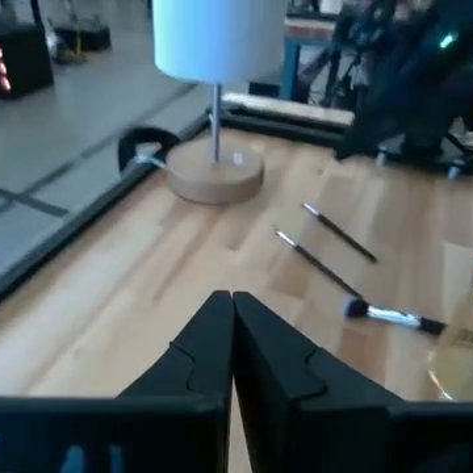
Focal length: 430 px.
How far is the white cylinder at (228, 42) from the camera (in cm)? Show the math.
Real span ~ 14.6 cm
Opposite edges: (155, 42), (281, 42)
Span in the image = 281 - 155 = 126 px
Distance from the camera = focal length * real span / span in the image = 430 * 14.6 / 126 = 49.8 cm
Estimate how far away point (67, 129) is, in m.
2.897
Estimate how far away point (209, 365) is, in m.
0.067
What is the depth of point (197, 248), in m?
0.511
